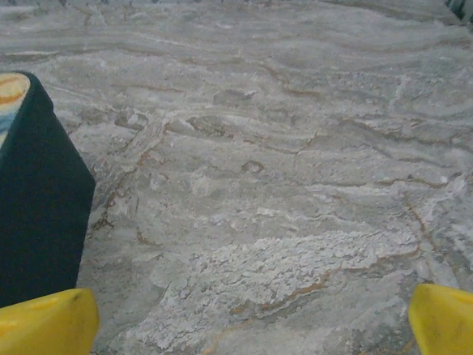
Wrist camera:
The dark block @ column 41, row 180 lies to the gripper's left.
Depth-wise, along the approach, the dark block @ column 41, row 180 lies in front of the fingers by 5.7 centimetres.
